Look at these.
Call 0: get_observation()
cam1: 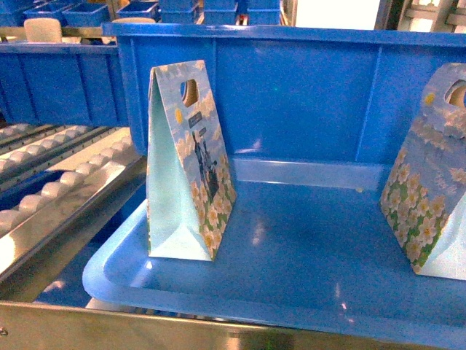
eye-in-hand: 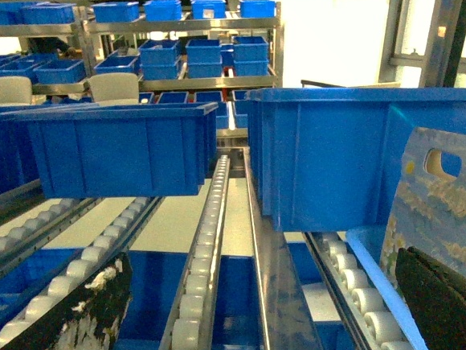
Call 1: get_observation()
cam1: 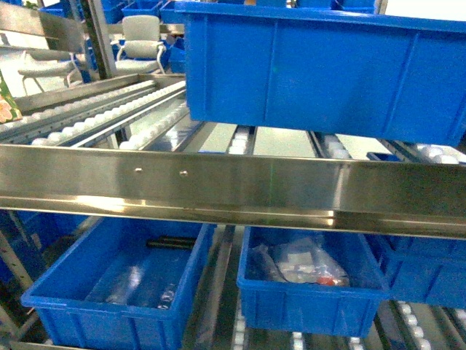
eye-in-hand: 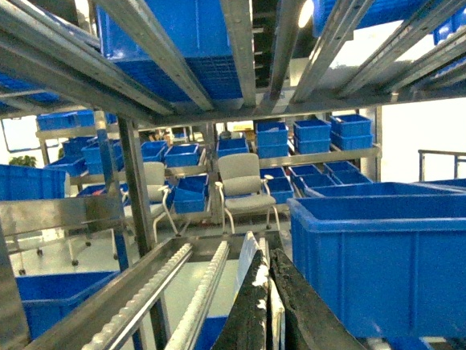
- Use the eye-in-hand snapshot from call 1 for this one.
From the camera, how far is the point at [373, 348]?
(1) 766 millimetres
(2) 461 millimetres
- (2) 461 millimetres
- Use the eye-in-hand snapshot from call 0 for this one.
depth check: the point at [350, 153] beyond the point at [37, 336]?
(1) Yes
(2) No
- (1) Yes
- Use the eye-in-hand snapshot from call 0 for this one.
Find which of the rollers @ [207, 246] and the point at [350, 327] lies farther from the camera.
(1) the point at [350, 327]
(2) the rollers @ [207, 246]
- (2) the rollers @ [207, 246]
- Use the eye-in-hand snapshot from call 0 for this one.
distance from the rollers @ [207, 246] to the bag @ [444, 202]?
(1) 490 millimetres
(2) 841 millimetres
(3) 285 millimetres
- (3) 285 millimetres
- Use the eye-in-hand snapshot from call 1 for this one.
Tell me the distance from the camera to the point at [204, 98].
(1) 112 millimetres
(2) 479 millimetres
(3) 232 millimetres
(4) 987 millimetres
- (4) 987 millimetres
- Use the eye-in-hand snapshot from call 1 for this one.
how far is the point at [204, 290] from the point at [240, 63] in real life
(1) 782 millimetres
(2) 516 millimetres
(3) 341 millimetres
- (2) 516 millimetres
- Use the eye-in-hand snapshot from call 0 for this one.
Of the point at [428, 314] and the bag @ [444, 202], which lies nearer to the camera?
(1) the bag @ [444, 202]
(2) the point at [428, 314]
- (2) the point at [428, 314]
